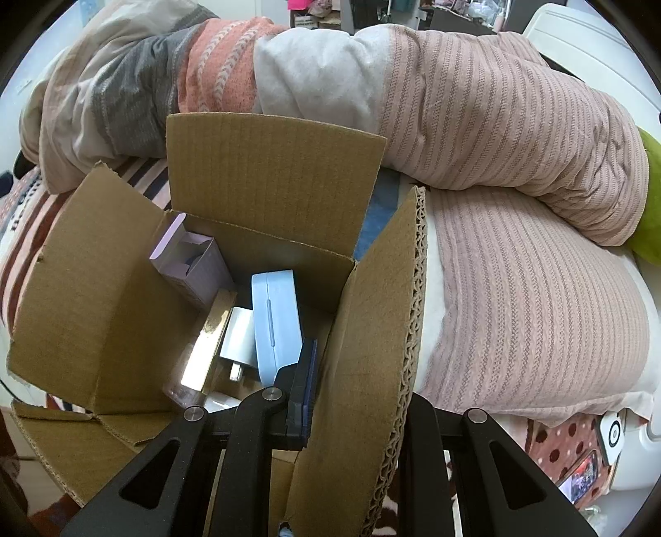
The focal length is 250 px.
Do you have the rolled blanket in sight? Yes.
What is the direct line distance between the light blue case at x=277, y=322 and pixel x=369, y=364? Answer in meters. 0.083
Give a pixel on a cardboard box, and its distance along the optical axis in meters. x=269, y=174, 0.123 meters
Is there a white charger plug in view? Yes.
